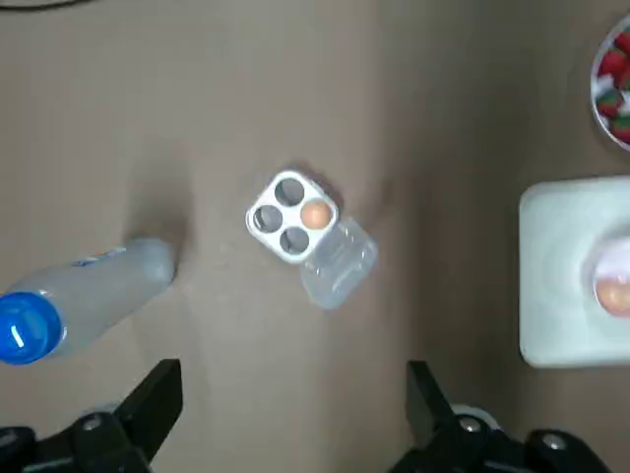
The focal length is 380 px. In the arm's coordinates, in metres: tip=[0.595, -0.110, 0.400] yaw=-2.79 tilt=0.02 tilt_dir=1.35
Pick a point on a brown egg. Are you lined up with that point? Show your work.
Brown egg: pixel (316, 214)
Spot straight below the gripper: (317, 242)
Gap right in the picture ≈ -0.001 m
Gap up in the picture ≈ 0.038 m
Picture right, in the arm's axes = (cos(yaw), sin(yaw)) = (cos(-2.79), sin(-2.79)) = (-0.939, -0.344)
Picture up, in the arm's axes = (-sin(yaw), cos(yaw)) = (0.344, -0.939)
Move = gap right × picture right + gap up × picture up = -0.001 × (-0.939, -0.344) + 0.038 × (0.344, -0.939) = (0.014, -0.035) m
Target = tip + move = (0.595, -0.110) + (0.014, -0.035) = (0.609, -0.145) m
Length of the move = √(0.014² + (-0.035)²) = 0.038 m
Lined up (within 0.02 m)? 0.038 ≥ 0.02, so no
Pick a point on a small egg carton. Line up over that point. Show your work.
Small egg carton: pixel (274, 222)
Spot straight below the gripper: (317, 242)
Gap right in the picture ≈ -0.061 m
Gap up in the picture ≈ 0.025 m
Picture right, in the arm's axes = (cos(yaw), sin(yaw)) = (cos(-2.79), sin(-2.79)) = (-0.939, -0.344)
Picture up, in the arm's axes = (-sin(yaw), cos(yaw)) = (0.344, -0.939)
Move = gap right × picture right + gap up × picture up = -0.061 × (-0.939, -0.344) + 0.025 × (0.344, -0.939) = (0.066, -0.002) m
Target = tip + move = (0.595, -0.110) + (0.066, -0.002) = (0.661, -0.112) m
Length of the move = √(0.066² + (-0.002)²) = 0.066 m
Already lined up (within 0.02 m)? 0.066 ≥ 0.02, so no
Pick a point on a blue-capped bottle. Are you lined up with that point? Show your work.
Blue-capped bottle: pixel (55, 310)
Spot straight below the gripper: (317, 242)
Gap right in the picture ≈ -0.228 m
Gap up in the picture ≈ -0.035 m
Picture right, in the arm's axes = (cos(yaw), sin(yaw)) = (cos(-2.79), sin(-2.79)) = (-0.939, -0.344)
Picture up, in the arm's axes = (-sin(yaw), cos(yaw)) = (0.344, -0.939)
Move = gap right × picture right + gap up × picture up = -0.228 × (-0.939, -0.344) + (-0.035) × (0.344, -0.939) = (0.202, 0.111) m
Target = tip + move = (0.595, -0.110) + (0.202, 0.111) = (0.797, 0.001) m
Length of the move = √(0.202² + 0.111²) = 0.230 m
Lined up (within 0.02 m)? 0.230 ≥ 0.02, so no
